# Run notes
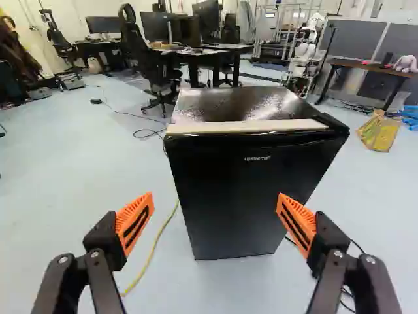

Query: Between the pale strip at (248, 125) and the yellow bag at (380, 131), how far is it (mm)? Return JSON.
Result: {"result_mm": 2163}
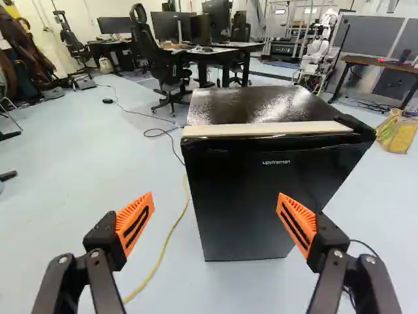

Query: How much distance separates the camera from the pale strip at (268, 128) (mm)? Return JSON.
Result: {"result_mm": 396}
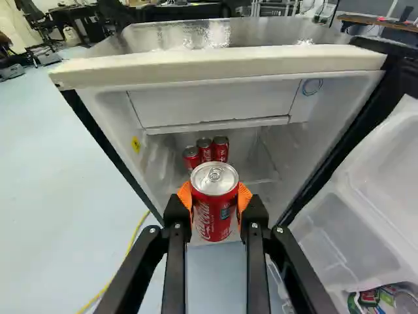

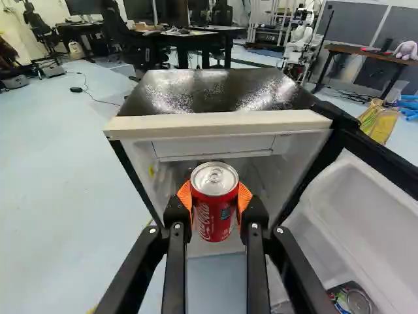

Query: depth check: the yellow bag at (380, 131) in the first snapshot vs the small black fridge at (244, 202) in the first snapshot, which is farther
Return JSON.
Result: {"result": "yellow bag"}
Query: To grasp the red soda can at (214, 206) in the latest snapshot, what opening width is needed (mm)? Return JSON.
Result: {"result_mm": 39}
